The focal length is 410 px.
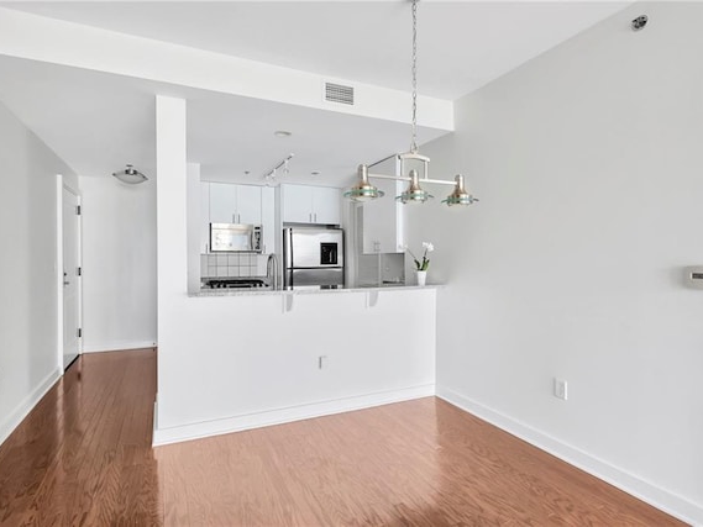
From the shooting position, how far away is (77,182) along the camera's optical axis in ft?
16.4

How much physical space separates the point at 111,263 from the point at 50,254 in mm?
1468

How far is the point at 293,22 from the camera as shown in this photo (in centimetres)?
228

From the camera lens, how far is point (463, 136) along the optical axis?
339cm

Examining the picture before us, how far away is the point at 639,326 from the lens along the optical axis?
2183mm

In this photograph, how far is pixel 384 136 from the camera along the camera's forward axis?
3624mm

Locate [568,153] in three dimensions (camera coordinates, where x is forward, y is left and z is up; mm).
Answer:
(2542, -1326, 671)

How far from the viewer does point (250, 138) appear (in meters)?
3.65

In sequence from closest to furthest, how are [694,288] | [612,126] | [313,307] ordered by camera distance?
[694,288] < [612,126] < [313,307]

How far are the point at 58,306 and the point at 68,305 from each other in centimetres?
50

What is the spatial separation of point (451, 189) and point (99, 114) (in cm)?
282

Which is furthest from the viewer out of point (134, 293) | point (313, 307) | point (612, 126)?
point (134, 293)

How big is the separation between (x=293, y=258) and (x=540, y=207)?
351cm

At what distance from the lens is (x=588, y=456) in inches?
95.3

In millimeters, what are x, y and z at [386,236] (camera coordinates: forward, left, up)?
(4394, -366, 290)

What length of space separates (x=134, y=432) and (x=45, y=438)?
562mm

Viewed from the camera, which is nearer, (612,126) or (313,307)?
(612,126)

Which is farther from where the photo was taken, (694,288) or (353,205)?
(353,205)

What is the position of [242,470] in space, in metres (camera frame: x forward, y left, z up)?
(2.33, 0.62, -1.19)

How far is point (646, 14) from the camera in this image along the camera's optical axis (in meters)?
2.13

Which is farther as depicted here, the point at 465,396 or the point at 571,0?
the point at 465,396

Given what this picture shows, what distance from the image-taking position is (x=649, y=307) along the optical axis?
214 cm

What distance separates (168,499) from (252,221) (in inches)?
164
